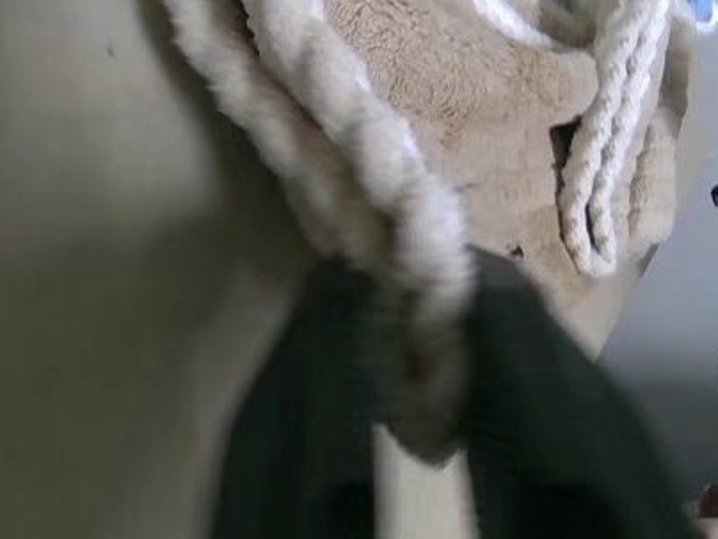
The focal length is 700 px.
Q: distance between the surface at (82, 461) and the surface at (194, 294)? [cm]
2.5

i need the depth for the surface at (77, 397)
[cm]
8.4

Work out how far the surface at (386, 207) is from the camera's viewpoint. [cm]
8.7

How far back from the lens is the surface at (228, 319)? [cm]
10.2

